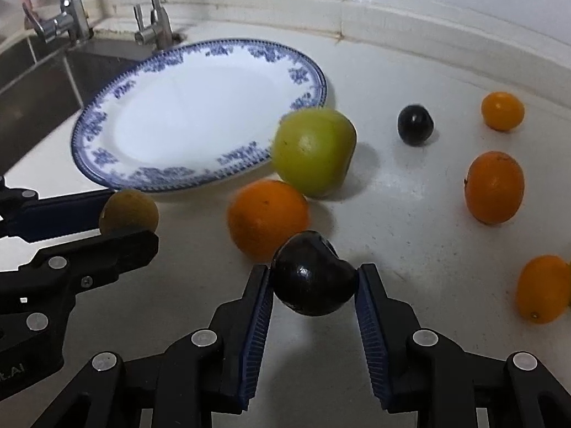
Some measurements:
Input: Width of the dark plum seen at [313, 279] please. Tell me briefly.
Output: I'd put it at 2.9 cm.
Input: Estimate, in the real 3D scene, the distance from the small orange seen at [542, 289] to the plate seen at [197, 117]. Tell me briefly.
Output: 25.9 cm or so.
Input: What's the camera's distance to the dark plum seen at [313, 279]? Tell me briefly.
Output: 10.5 cm.
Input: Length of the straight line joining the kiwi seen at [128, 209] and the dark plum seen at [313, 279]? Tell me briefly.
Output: About 8.5 cm apart.
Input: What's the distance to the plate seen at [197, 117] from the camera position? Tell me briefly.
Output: It's roughly 25.6 cm from the lens.
